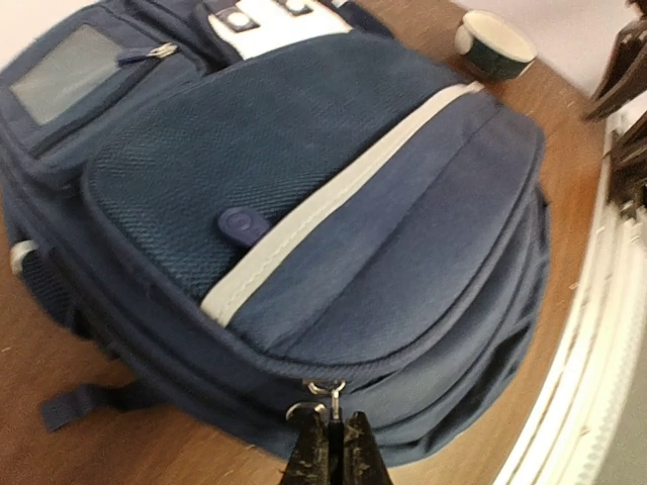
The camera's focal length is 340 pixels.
1. What distance separates the spot at pixel (117, 329) from the camera? Roughly is fine. Reply in plain English.
Looks like 122 millimetres.
2. Range to the spot at pixel (479, 305)? Roughly is fine. Reply in plain English.
Maybe 138 millimetres.
3. camera to the spot at pixel (273, 268) distance pls
Roughly is fine. Reply in plain English.
Close to 106 millimetres.
4. How far away from the viewer does the spot at pixel (181, 232) sit? Roughly is fine. Reply in plain English.
Depth: 110 millimetres.
